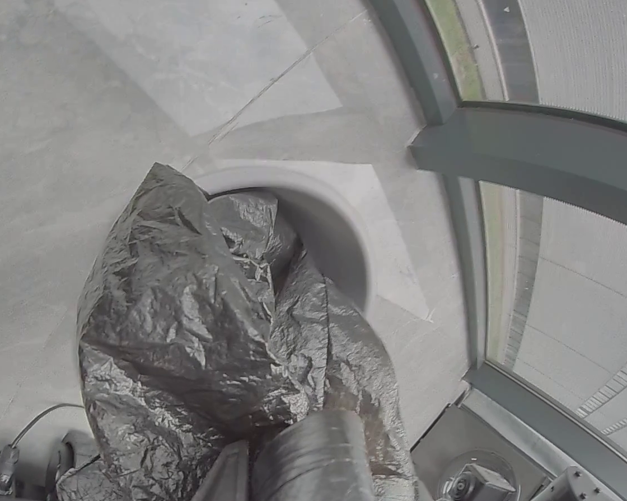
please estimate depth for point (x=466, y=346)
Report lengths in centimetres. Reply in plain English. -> Point (x=466, y=346) lies at roughly 134.1 centimetres from the camera.
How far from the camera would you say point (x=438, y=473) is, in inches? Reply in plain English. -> Point (x=438, y=473) sits 55.2 inches from the camera.
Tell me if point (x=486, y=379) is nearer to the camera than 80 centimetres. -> Nope
